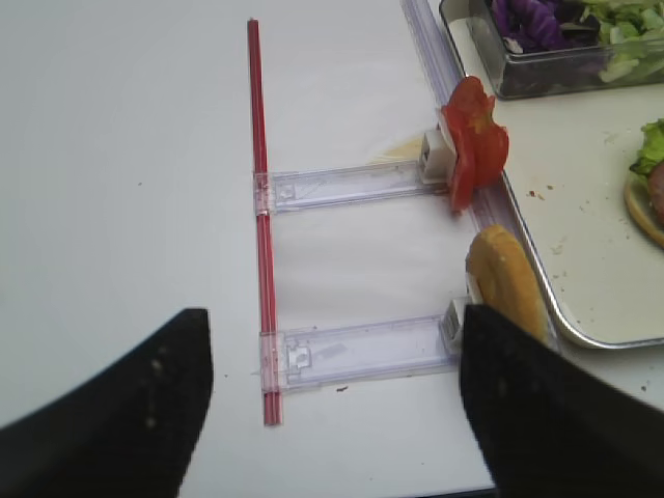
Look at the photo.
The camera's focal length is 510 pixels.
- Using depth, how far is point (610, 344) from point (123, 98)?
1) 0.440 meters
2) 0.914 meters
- 1
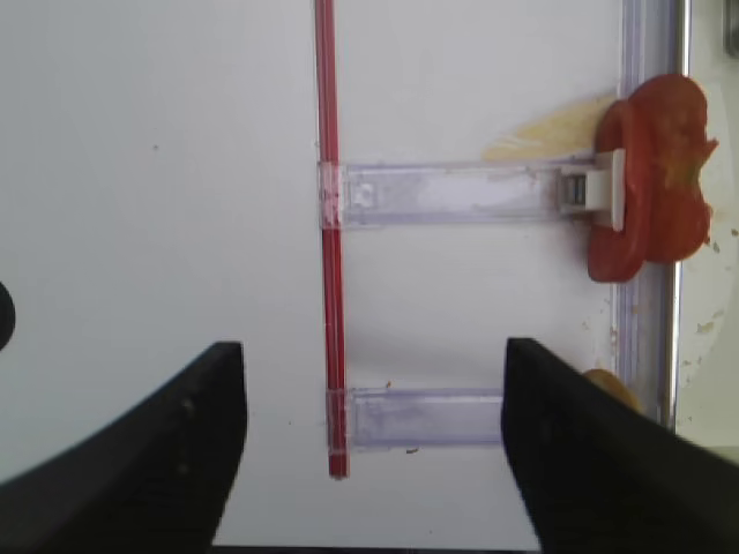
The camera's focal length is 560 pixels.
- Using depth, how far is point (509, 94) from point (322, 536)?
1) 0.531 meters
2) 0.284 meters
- 2
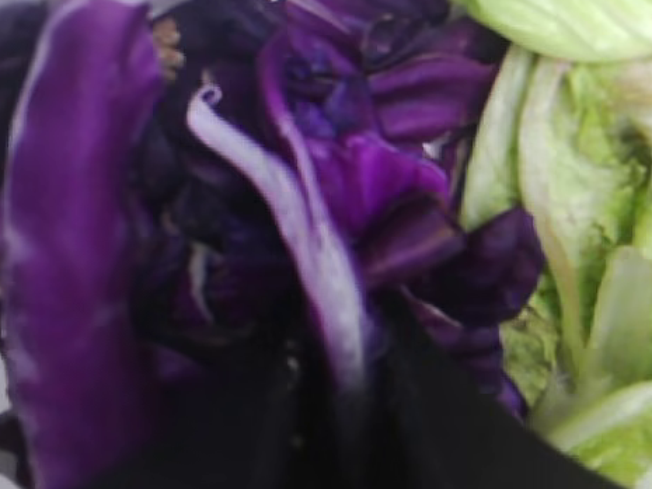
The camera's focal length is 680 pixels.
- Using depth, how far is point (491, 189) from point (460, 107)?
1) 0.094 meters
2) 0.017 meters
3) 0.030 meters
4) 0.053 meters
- 2
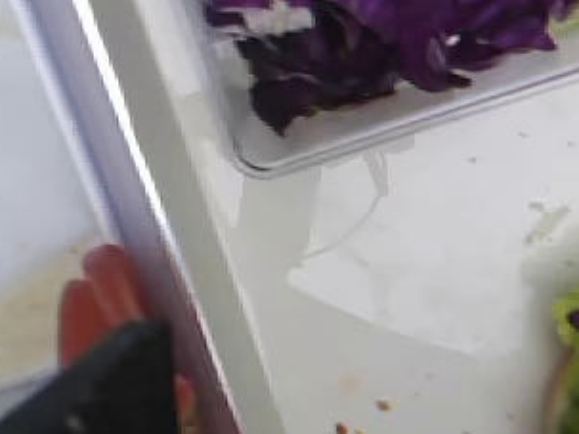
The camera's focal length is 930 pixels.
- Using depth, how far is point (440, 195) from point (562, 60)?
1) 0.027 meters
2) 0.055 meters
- 2
